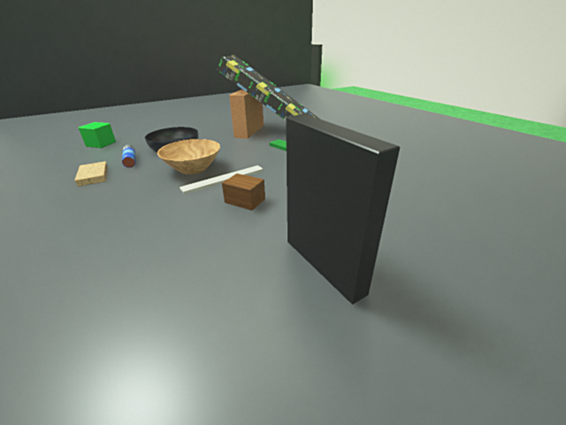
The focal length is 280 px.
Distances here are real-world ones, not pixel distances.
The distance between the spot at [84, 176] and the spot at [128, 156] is 8 centimetres.
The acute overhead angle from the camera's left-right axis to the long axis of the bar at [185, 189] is 34°.
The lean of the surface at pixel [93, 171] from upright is 90°.
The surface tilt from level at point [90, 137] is 90°.
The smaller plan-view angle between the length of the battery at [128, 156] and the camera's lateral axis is 66°.
